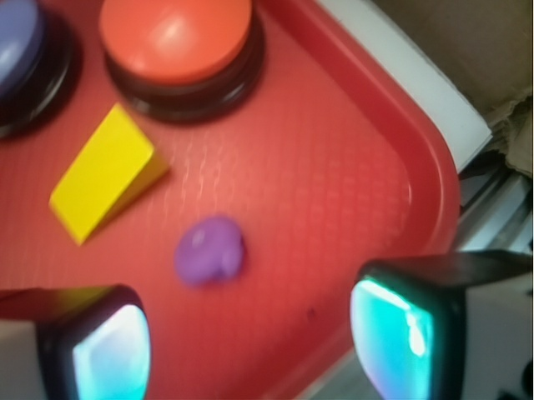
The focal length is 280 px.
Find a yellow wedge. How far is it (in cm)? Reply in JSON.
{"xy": [108, 184], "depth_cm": 12.7}
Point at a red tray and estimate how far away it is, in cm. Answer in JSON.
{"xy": [350, 167], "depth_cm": 15.0}
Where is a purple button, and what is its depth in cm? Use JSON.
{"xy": [16, 46], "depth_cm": 12.1}
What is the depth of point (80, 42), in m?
0.155
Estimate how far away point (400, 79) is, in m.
0.160
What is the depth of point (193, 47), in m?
0.120
